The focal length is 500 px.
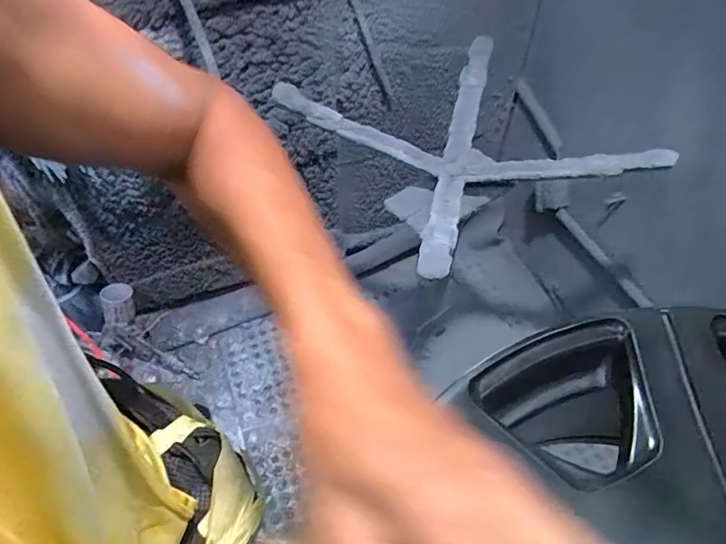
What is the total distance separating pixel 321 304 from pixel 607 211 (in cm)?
127.4

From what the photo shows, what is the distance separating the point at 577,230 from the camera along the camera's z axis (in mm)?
1430

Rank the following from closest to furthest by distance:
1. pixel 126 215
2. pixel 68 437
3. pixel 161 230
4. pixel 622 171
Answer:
1. pixel 68 437
2. pixel 622 171
3. pixel 126 215
4. pixel 161 230

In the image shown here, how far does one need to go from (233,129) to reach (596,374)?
1.062 feet

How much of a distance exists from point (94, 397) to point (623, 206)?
1.31 meters

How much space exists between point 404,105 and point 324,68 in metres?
0.29

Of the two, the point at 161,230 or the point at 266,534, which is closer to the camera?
the point at 266,534

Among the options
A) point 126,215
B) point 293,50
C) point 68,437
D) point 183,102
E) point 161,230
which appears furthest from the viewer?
point 161,230

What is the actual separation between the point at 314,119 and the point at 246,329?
2.717 ft

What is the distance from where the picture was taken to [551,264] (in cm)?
160.6

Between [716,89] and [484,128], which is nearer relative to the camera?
[716,89]

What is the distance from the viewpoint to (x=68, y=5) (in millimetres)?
220

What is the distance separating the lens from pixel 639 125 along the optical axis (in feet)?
4.33

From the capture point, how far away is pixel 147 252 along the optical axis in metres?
1.41

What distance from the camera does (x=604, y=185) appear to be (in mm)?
1267

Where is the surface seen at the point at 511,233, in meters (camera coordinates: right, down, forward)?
(0.495, -0.128, 1.656)

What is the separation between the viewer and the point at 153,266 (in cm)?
147.9

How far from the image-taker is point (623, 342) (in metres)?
0.38

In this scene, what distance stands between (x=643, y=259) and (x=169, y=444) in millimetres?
1356

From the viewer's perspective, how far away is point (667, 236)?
1371mm

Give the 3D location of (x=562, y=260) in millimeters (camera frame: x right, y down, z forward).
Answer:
(628, -38, 1559)

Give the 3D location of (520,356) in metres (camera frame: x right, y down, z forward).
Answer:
(0.115, 0.062, 0.363)

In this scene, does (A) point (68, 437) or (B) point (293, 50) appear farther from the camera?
(B) point (293, 50)
